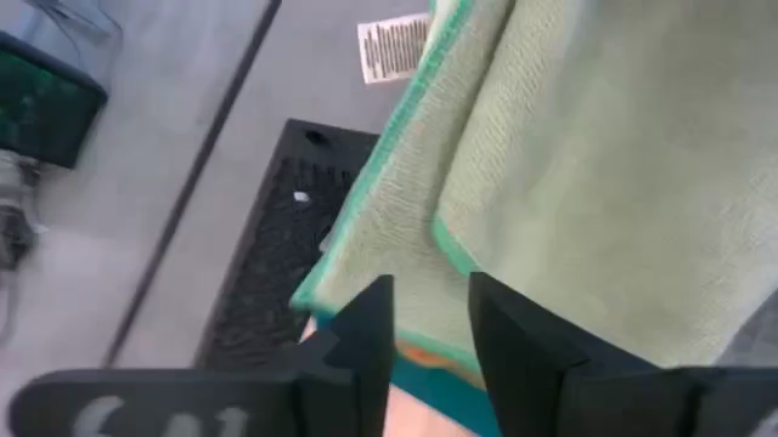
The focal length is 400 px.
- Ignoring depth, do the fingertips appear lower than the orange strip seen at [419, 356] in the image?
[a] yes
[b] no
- b
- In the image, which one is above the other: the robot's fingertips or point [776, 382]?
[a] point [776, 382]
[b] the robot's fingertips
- b
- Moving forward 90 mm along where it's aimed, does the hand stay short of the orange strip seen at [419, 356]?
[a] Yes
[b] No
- b
